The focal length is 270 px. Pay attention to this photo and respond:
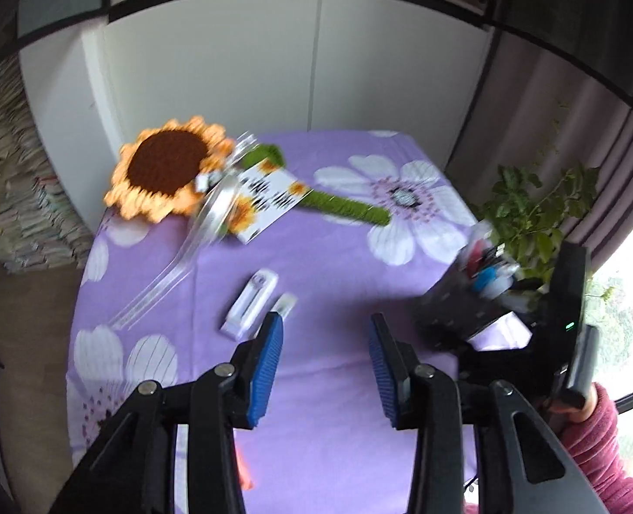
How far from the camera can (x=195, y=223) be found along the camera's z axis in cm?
27.4

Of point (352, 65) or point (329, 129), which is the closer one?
point (352, 65)

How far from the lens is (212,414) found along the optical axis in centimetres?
5.9

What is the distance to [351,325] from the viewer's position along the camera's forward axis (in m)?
0.259

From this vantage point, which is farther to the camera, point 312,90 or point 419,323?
point 312,90

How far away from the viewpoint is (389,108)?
2.212ft

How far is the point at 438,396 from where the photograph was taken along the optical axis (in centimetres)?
6.2

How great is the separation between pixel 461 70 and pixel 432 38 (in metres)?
0.156

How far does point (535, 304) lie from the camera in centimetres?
12.7

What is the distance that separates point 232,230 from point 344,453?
0.255 m

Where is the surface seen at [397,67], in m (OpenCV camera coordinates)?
(0.213, -0.511, 0.562)

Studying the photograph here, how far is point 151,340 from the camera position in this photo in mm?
228

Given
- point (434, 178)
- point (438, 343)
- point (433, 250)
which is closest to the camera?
point (438, 343)

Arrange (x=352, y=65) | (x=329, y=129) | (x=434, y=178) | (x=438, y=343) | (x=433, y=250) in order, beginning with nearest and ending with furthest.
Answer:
1. (x=438, y=343)
2. (x=433, y=250)
3. (x=434, y=178)
4. (x=352, y=65)
5. (x=329, y=129)

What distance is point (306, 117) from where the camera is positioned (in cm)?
65.5

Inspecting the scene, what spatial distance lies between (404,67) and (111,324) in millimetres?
826

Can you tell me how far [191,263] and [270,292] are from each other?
10.2 centimetres

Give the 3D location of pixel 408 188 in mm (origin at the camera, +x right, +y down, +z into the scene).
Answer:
(145, -108, 394)

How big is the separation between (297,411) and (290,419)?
0.010 metres

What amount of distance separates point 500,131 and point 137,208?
0.962m

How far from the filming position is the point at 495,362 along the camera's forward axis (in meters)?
0.165

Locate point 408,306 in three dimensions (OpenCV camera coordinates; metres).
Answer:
(0.100, 0.054, 0.275)

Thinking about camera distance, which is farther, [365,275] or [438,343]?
[365,275]
